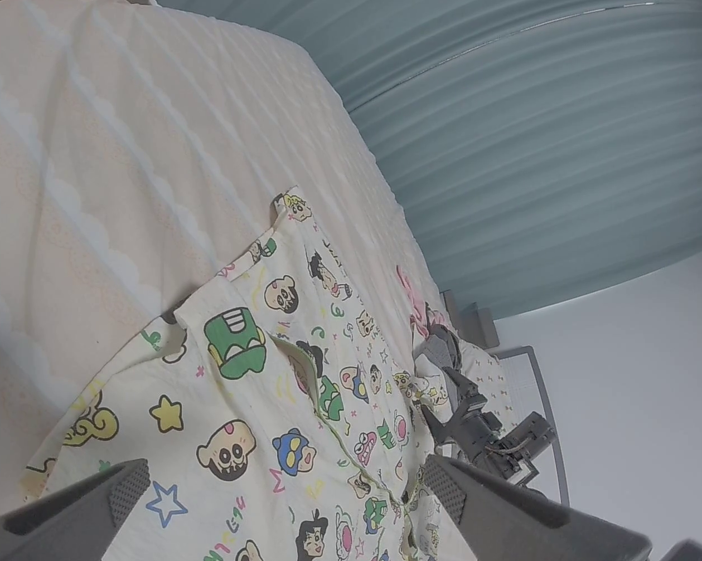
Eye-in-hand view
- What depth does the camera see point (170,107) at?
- around 0.23 meters
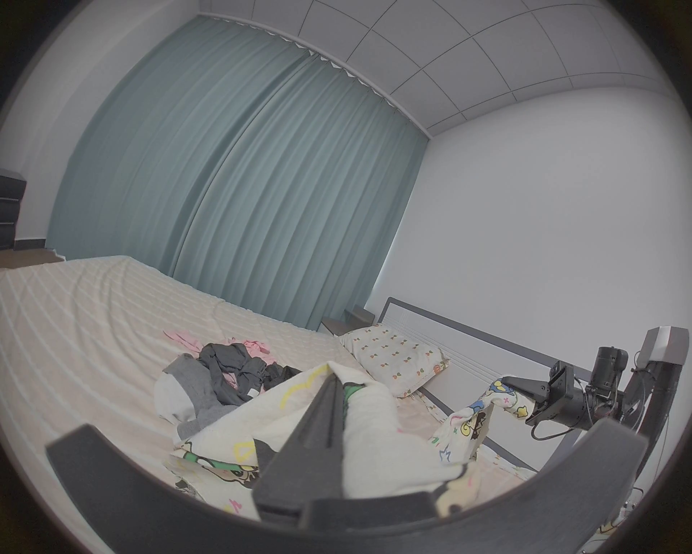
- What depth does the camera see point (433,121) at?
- around 1.66 meters
